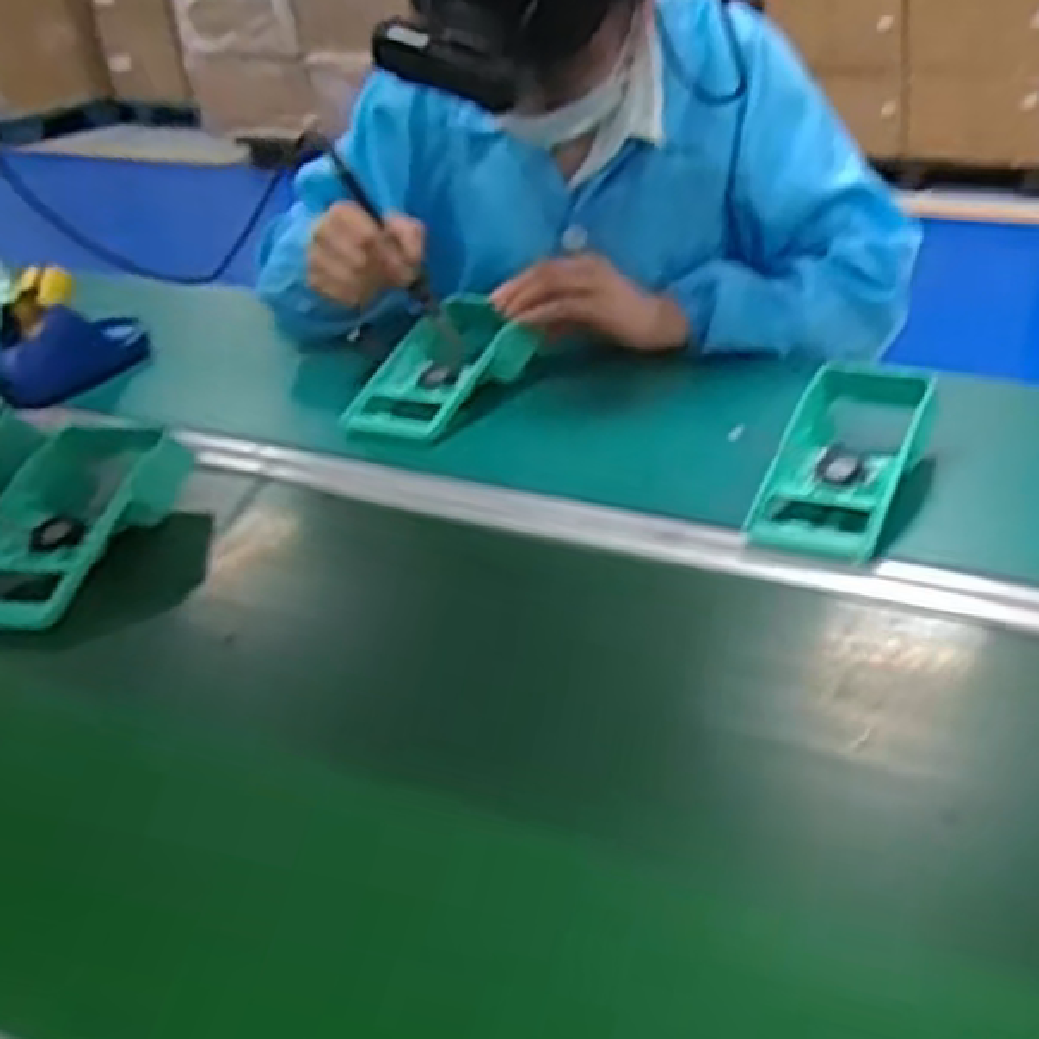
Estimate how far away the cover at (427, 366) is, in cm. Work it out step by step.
Edge pixels: (487, 298), (375, 437)
Physical span ≈ 13.7 cm
Apparent span = √((487 - 375)² + (437 - 298)²) = 179 px
Focal length ≈ 1220 px
Depth = focal length · physical span / apparent span = 1220 · 13.7 / 179 = 93.4 cm
